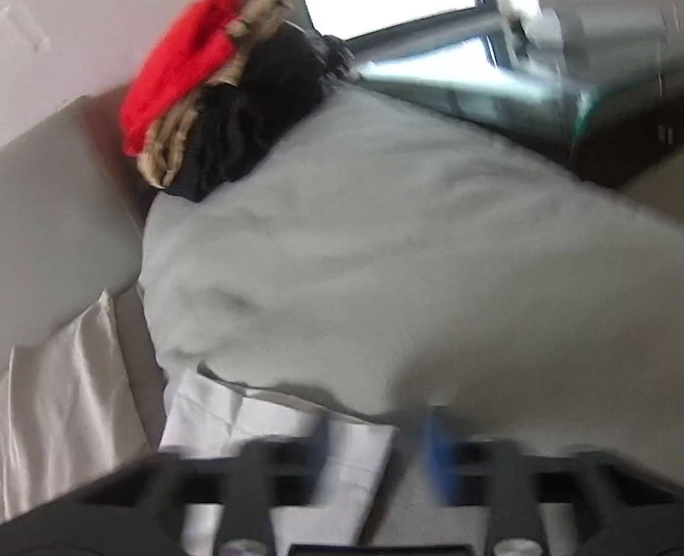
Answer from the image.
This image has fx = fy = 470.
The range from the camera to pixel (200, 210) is 0.434 metres.
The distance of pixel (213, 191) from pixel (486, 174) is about 0.271 metres.
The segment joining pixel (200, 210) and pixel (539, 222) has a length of 0.319 metres.
